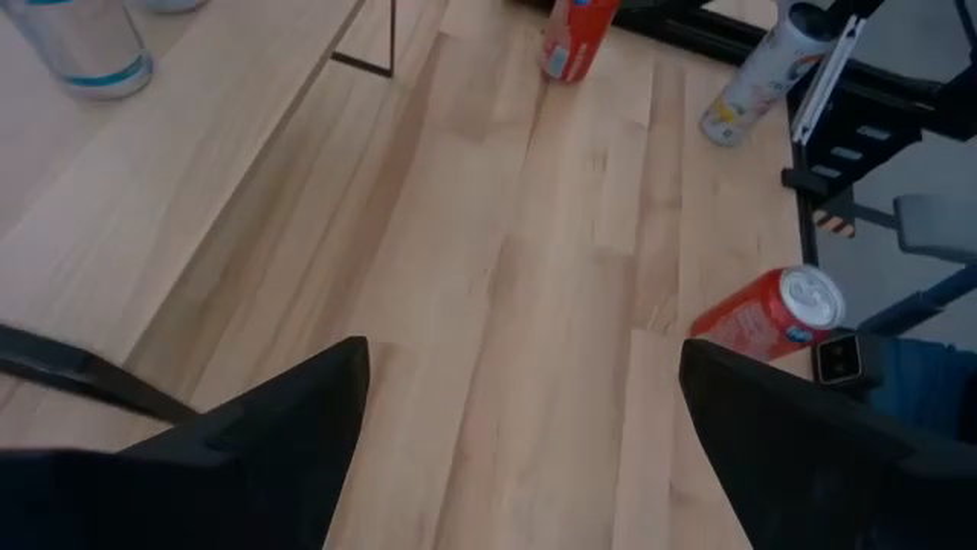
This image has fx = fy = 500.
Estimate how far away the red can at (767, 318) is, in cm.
39.1
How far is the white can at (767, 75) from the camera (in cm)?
53.0
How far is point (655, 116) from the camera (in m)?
0.607
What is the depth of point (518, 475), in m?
0.395
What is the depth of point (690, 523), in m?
0.406
